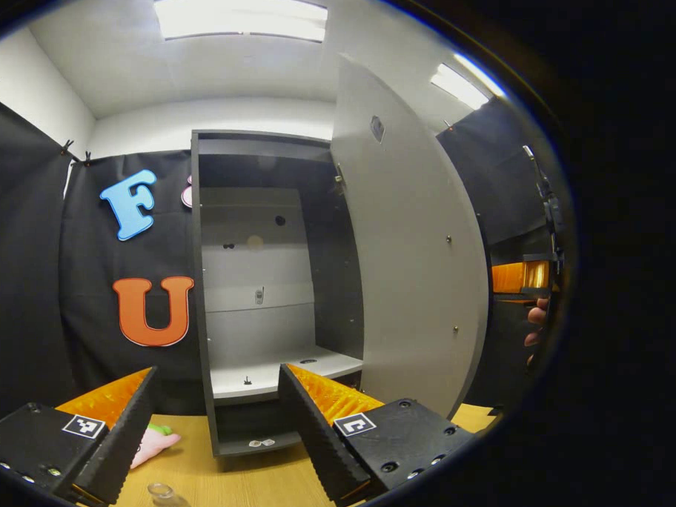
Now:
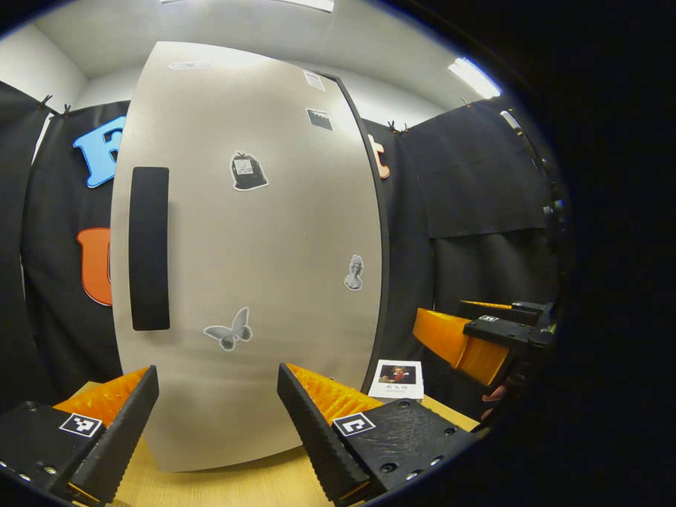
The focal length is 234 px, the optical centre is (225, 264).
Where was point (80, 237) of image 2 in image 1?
[116, 286]
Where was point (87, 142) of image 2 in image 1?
[113, 195]
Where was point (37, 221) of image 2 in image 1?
[71, 269]
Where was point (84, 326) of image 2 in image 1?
[122, 364]
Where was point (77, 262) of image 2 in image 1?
[114, 308]
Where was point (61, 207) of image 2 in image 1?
[95, 257]
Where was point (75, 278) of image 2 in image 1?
[112, 323]
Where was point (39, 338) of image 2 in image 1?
[76, 376]
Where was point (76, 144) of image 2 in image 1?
[103, 195]
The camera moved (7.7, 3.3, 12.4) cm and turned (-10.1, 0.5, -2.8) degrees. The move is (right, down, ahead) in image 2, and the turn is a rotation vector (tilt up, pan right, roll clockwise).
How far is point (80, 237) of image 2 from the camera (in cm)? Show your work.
Same point in image 1: (116, 286)
Lens distortion: too large to triangulate
Depth by eye: about 67.4 cm
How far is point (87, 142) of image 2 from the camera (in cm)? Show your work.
Same point in image 1: (113, 195)
Lens distortion: too large to triangulate
Depth by eye: about 68.3 cm
